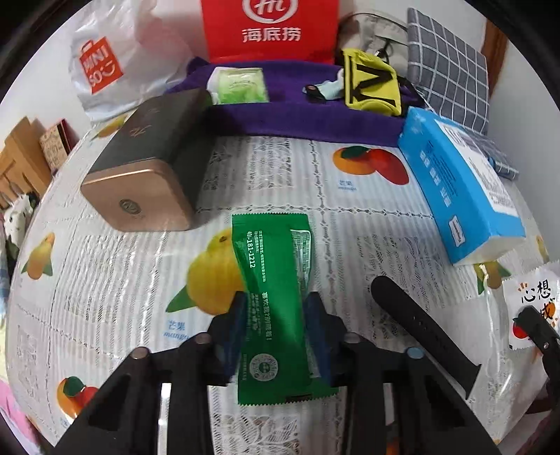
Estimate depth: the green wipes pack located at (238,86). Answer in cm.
19.1
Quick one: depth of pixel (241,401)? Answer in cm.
9.2
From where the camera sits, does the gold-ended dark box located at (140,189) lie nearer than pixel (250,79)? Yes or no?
yes
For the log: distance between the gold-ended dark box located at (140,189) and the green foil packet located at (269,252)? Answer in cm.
8.9
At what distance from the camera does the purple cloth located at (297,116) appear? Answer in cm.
18.2
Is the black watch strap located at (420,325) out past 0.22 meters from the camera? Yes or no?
no
